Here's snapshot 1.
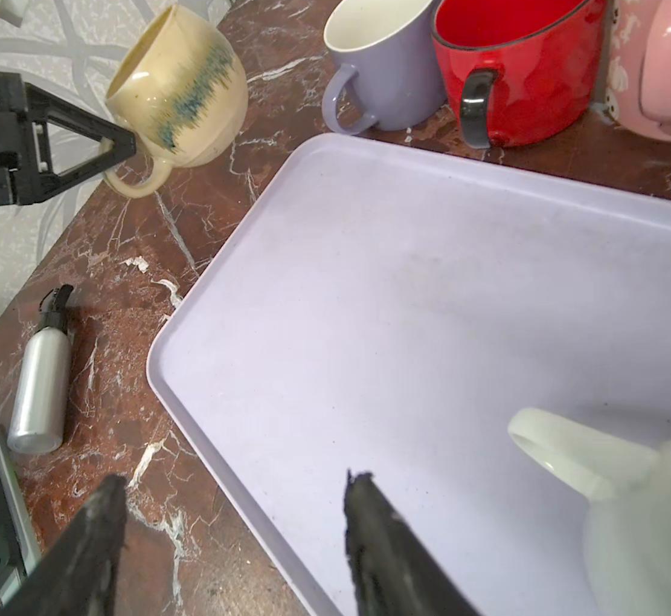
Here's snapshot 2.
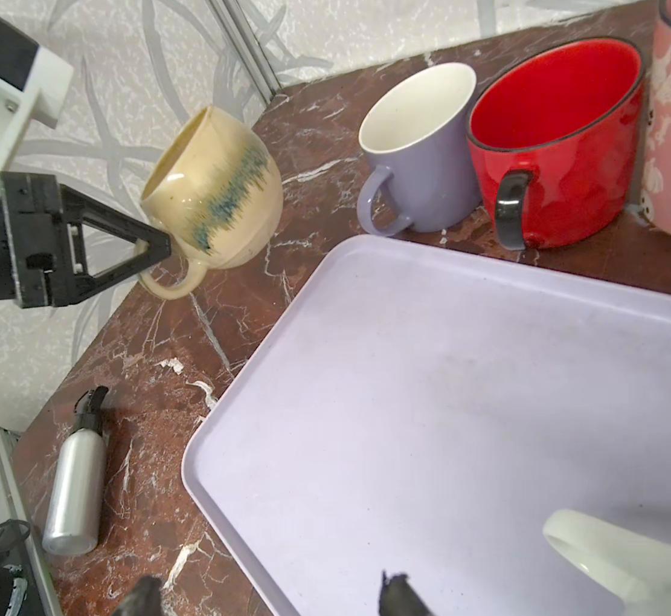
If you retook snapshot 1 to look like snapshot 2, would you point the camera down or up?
Up
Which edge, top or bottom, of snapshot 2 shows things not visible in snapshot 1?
Top
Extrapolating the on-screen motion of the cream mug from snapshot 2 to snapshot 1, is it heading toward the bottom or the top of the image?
The top
